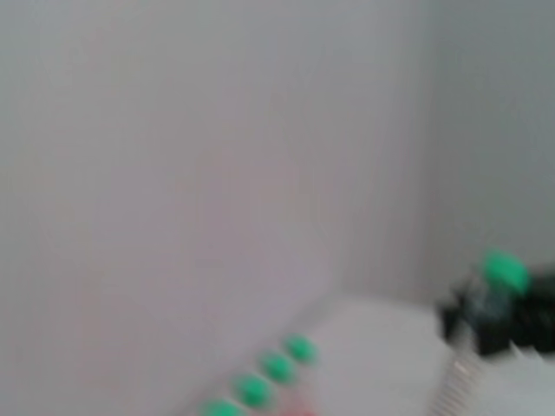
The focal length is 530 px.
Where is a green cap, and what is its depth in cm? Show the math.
Location: (276, 366)
Edge pixels: (270, 379), (285, 358)
Size in pixels = √((285 - 270)² + (379 - 358)²) = 26 px
Actual size ≈ 1.8 cm
Depth = focal length × actual size / size in pixels = 530 × 1.8 / 26 = 36.7 cm
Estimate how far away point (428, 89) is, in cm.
116.3
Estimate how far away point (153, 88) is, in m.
0.481
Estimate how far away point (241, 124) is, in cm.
57.8
